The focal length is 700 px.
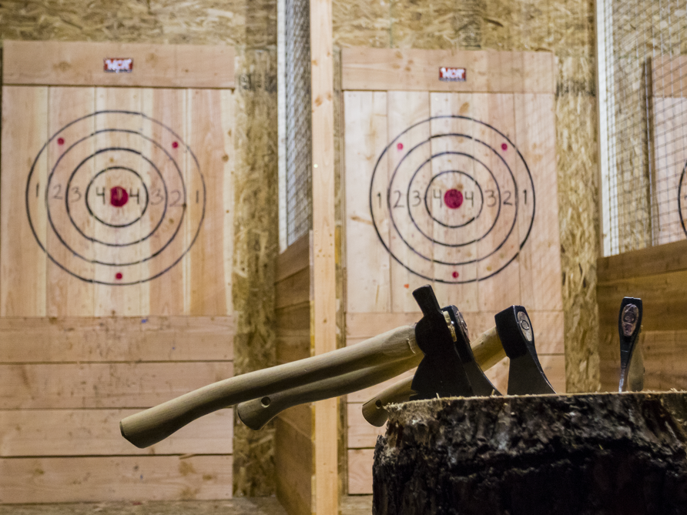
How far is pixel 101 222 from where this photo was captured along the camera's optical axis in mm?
3213

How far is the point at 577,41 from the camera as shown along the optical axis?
3447 millimetres

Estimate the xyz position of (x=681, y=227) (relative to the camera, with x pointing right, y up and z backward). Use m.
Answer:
(1.58, 0.14, -3.24)

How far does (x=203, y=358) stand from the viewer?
10.3 ft

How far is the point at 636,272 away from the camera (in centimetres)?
293

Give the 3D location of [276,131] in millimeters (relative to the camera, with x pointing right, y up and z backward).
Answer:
(-322, 603, -3321)

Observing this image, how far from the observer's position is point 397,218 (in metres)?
3.25

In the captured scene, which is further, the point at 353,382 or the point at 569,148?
the point at 569,148

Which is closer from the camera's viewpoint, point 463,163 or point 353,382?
point 353,382

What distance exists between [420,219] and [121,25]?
170cm

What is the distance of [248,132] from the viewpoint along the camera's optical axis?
332cm

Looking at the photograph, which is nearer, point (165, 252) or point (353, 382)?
point (353, 382)

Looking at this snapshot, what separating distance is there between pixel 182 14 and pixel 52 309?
1.52 meters

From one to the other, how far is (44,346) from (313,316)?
149 centimetres

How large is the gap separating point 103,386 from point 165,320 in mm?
393

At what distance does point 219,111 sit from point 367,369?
237 cm

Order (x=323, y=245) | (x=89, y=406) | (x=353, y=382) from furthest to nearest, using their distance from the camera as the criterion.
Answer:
(x=89, y=406)
(x=323, y=245)
(x=353, y=382)

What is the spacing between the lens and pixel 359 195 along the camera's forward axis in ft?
10.6

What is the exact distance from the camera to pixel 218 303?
3.21 meters

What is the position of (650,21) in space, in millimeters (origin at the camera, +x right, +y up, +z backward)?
(1484, 1143, -3354)

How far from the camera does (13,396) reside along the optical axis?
307cm

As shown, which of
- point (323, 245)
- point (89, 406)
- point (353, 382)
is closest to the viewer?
point (353, 382)

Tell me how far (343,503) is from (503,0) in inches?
98.4
